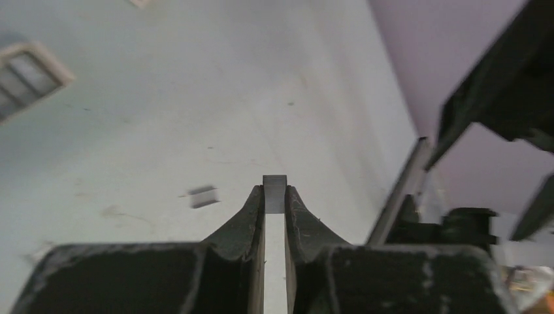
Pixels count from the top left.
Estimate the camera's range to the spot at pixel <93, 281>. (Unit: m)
0.031
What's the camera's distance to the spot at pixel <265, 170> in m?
0.318
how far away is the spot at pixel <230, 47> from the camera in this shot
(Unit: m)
0.307
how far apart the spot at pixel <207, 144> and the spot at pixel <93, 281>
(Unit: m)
0.245
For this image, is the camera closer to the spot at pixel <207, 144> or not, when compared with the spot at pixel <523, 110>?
no
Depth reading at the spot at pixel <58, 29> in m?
0.198
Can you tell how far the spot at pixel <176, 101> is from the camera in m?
0.253
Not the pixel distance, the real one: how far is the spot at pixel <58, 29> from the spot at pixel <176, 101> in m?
0.094
